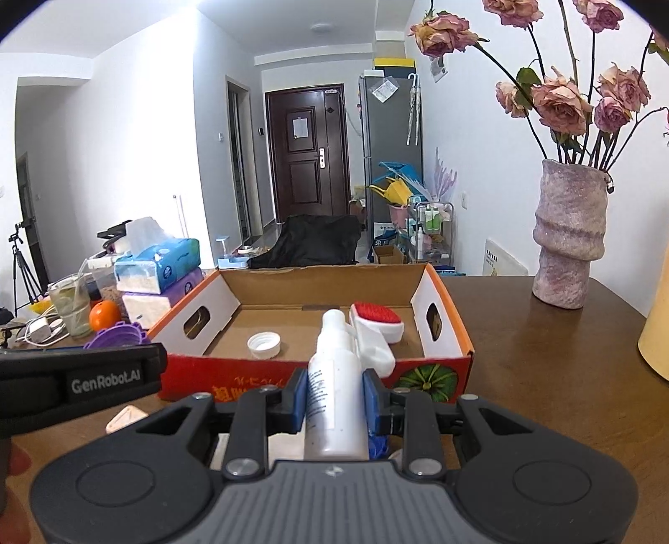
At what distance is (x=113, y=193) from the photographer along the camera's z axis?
2420 millimetres

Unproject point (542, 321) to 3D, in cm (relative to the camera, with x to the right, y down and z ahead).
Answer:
(31.6, 2.9, 40.2)

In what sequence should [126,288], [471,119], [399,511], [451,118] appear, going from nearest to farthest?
[399,511]
[126,288]
[471,119]
[451,118]

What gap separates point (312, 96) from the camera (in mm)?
3817

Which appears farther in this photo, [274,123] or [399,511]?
[274,123]

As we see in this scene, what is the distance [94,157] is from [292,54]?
2969 millimetres

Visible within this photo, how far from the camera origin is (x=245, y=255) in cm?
290.1

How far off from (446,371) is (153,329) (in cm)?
30.3

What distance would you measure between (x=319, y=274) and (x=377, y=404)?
365 mm

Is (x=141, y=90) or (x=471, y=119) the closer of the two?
(x=471, y=119)

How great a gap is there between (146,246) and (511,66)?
1.325 m

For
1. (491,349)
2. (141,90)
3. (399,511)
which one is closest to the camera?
(399,511)

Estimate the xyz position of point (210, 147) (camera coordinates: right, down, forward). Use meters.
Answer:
(-1.201, -1.481, 2.552)

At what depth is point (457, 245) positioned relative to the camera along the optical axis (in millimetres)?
1862

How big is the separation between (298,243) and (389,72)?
2103mm

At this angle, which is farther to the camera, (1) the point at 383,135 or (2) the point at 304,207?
(2) the point at 304,207

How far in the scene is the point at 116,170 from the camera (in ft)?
7.604

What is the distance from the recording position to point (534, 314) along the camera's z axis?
16.59 inches

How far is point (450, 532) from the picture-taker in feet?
0.123

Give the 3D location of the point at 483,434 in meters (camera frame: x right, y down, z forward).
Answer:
(0.036, 0.032, 0.065)

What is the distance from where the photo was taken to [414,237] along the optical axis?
6.734 feet

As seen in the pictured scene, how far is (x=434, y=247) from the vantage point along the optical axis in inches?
76.21

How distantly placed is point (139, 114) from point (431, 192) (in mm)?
2783
